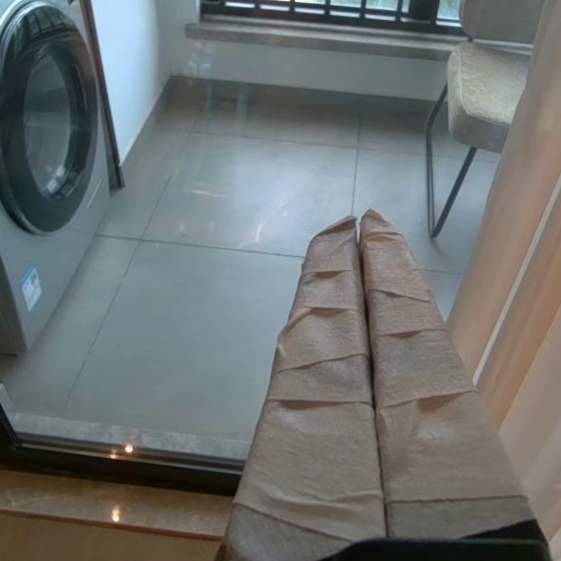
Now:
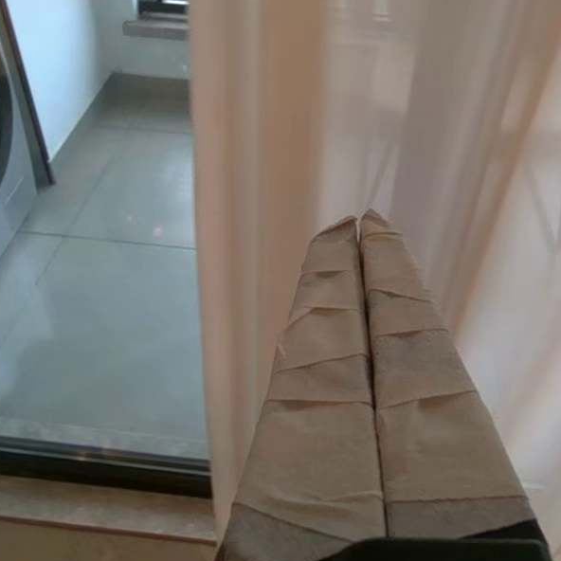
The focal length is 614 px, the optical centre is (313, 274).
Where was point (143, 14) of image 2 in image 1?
[205, 17]
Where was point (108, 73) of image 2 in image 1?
[168, 76]
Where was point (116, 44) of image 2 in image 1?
[177, 46]
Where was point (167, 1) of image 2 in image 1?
[228, 4]
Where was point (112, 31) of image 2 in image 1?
[174, 34]
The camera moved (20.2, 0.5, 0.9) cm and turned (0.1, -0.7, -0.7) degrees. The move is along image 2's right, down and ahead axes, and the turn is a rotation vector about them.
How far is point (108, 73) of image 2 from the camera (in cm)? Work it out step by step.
Same point in image 1: (168, 76)
Lens distortion: small
With the camera's turn undone = (168, 76) rotated by (-0.1, 0.7, 0.7) degrees = (178, 76)
Shift in x = 178 − 108 = 70 px
Pixels from centre = 178 − 313 = -135 px
Depth = (focal length × move right − pixels from centre × move ahead) ÷ shift = (614 × 20.2 − (-135) × 0.9) ÷ 70 = (12402.8 − (-121.5)) ÷ 70 = 12524.3 ÷ 70 = 178.9 cm
